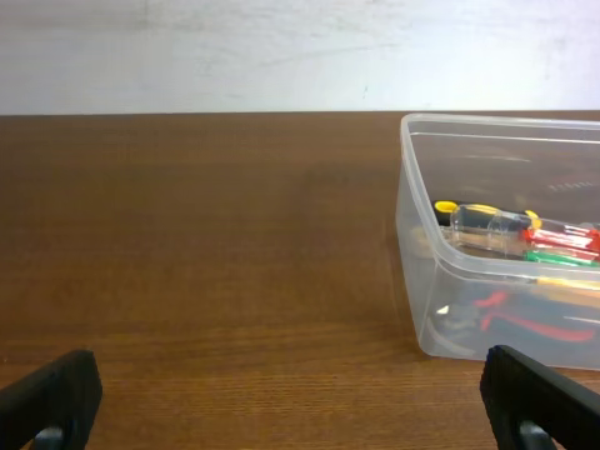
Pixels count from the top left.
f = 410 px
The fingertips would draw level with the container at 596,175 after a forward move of 273 mm.
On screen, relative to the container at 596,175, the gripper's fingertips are lower.
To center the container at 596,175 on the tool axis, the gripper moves 271 mm to the right and 45 mm down.
